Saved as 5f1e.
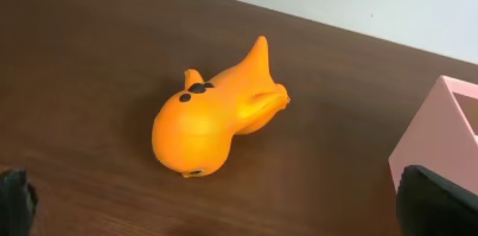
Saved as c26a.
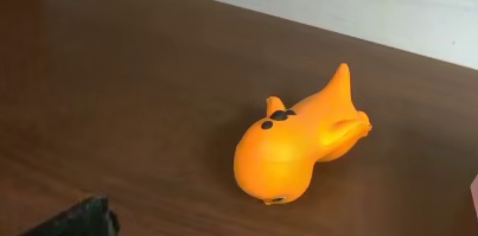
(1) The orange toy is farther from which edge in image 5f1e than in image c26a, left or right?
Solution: right
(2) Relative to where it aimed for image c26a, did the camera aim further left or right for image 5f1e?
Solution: right
